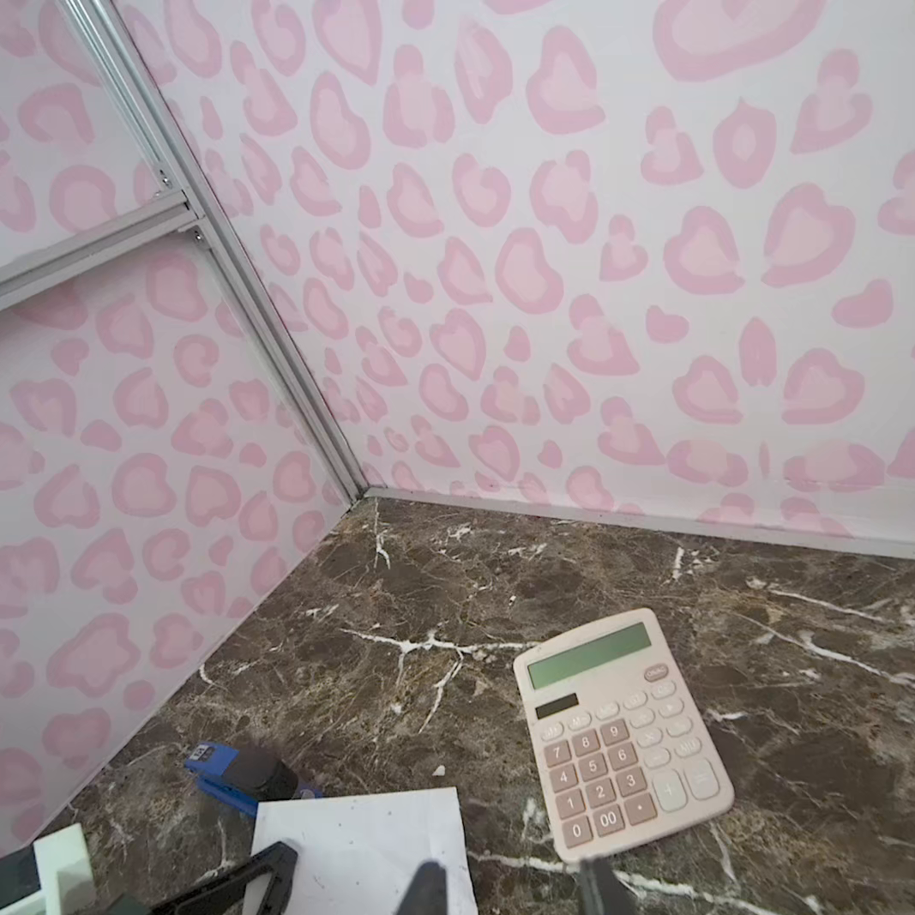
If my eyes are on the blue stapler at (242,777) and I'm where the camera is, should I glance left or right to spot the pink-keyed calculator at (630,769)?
Right.
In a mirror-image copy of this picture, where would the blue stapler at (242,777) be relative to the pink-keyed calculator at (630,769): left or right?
Right.
